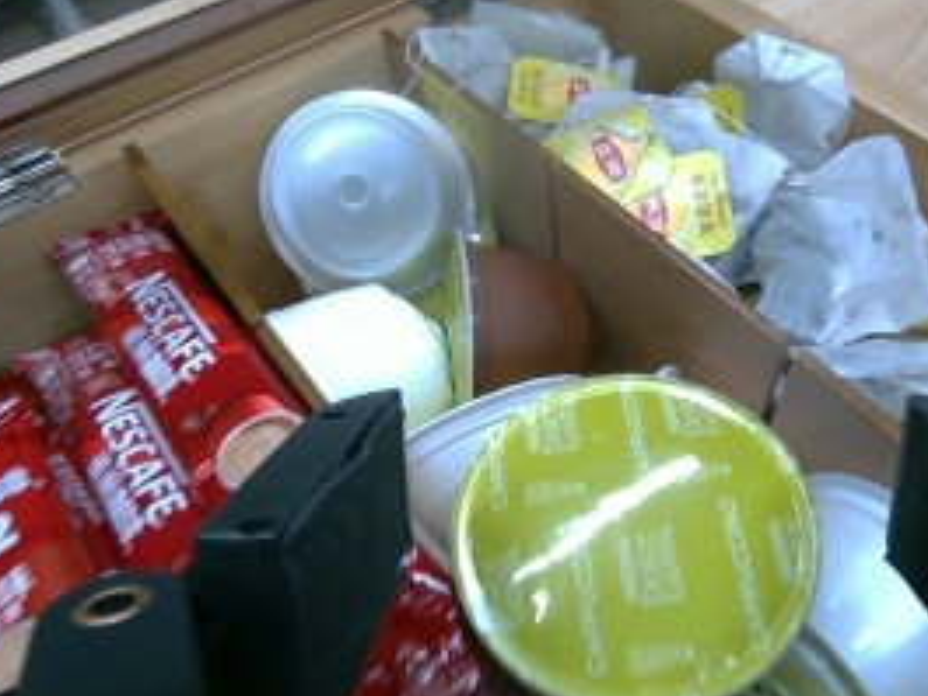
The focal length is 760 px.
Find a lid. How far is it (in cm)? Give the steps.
Pixel: (635, 547)
Edges: (513, 425), (761, 672)
Apparent size = sqrt((761 - 513)**2 + (672 - 425)**2) = 350 px
True size ~ 5.0 cm
Distance from the camera = focal length * true size / apparent size = 760 * 5.0 / 350 = 10.9 cm
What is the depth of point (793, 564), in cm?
10.5
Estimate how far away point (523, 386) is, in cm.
15.1
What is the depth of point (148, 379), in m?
0.138
